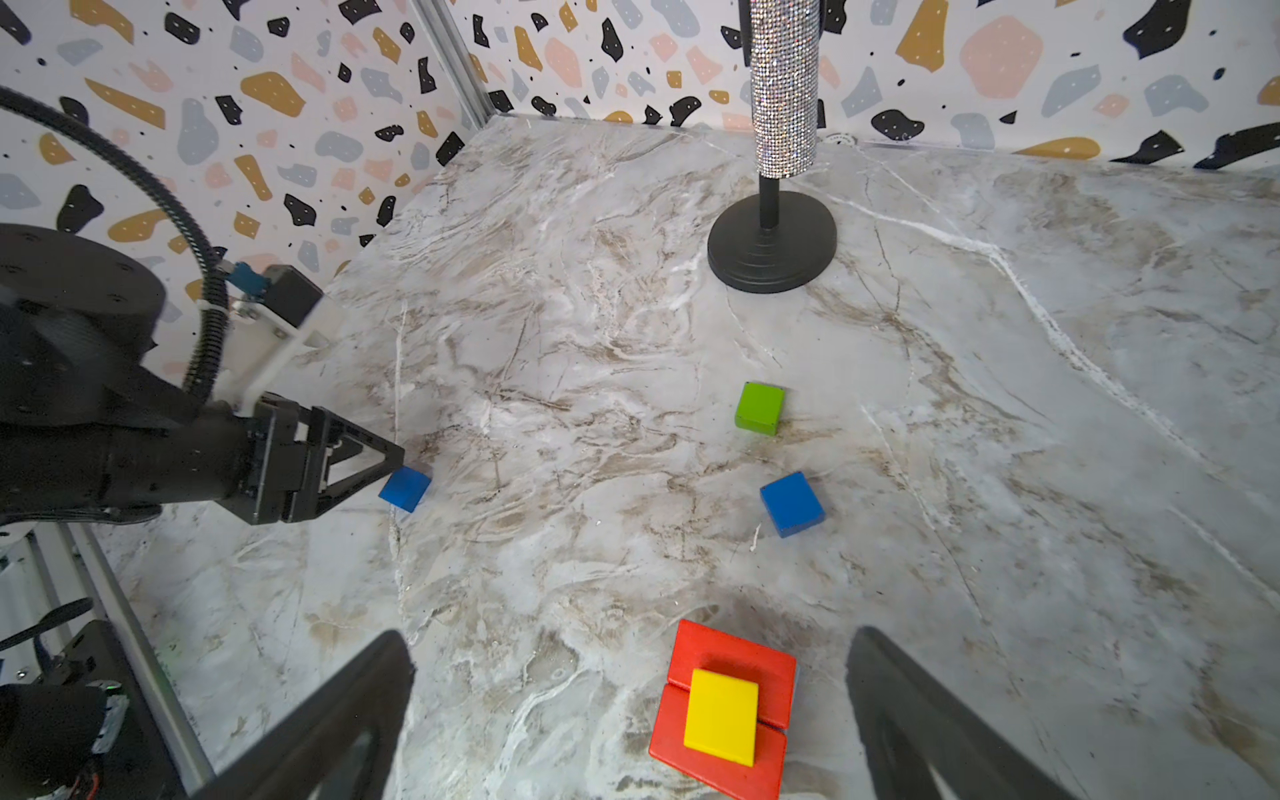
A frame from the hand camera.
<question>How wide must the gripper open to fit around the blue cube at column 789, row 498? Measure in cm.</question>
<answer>3.1 centimetres</answer>
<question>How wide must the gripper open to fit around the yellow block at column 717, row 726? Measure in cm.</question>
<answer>3.0 centimetres</answer>
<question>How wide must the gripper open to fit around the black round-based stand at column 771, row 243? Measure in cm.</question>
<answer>11.5 centimetres</answer>
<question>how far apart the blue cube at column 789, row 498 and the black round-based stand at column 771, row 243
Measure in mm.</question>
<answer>220 millimetres</answer>
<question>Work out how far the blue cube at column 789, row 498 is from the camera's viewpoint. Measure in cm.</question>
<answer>28.7 centimetres</answer>
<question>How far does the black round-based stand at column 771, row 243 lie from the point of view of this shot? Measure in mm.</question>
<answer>398 millimetres</answer>
